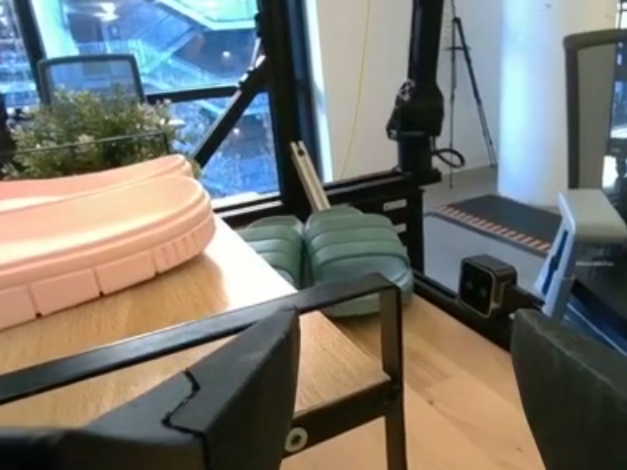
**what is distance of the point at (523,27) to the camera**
Maybe 3.32 m.

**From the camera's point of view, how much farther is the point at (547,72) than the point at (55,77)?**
It's 0.55 m farther away.

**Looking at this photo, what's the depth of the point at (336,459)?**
Estimated at 0.33 m.

